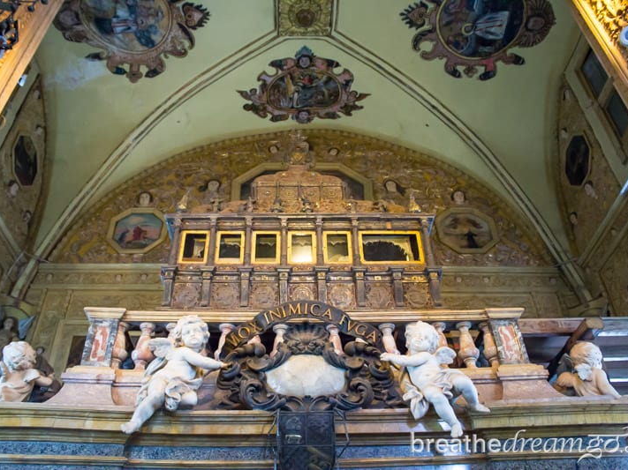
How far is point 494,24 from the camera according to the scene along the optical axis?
438 inches

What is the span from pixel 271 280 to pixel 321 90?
6.18 m

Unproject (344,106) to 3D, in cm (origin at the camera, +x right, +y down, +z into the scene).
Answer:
(73, -314, 1332)

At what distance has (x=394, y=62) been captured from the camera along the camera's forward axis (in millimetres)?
12094

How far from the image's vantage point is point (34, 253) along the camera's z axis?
1146 centimetres

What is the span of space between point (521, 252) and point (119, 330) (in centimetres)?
951

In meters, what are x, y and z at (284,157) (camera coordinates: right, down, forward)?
(-0.70, -1.85, 13.03)

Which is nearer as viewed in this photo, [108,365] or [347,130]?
[108,365]

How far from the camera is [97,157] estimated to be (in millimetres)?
12464

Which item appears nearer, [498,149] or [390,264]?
[390,264]

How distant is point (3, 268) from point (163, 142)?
446 centimetres

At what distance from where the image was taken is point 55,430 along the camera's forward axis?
455 centimetres

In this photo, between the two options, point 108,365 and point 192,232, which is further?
point 192,232

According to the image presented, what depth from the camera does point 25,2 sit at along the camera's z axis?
5762mm

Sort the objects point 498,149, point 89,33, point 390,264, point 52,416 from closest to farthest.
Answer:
1. point 52,416
2. point 390,264
3. point 89,33
4. point 498,149

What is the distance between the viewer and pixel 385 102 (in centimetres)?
1297

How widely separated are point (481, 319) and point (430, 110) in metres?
8.11

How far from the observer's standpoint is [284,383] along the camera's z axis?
16.4ft

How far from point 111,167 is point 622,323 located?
10646 mm

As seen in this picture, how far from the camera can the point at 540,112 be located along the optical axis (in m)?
12.2

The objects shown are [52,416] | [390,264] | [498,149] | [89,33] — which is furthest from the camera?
[498,149]

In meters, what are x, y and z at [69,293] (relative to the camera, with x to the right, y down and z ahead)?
(-5.00, 1.19, 11.13)

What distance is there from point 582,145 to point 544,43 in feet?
7.34
